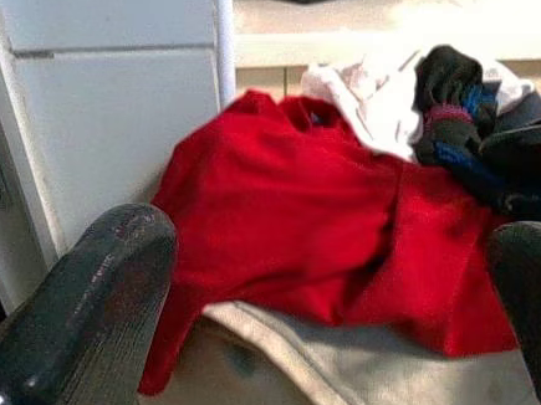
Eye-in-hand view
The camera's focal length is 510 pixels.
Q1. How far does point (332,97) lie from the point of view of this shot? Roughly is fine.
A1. 37 cm

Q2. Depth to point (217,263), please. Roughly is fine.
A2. 25 cm

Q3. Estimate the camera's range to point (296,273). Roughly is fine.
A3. 24 cm

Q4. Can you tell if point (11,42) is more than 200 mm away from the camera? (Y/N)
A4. Y

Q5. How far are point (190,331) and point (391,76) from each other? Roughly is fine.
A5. 25 cm

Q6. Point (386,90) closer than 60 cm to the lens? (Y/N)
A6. Y

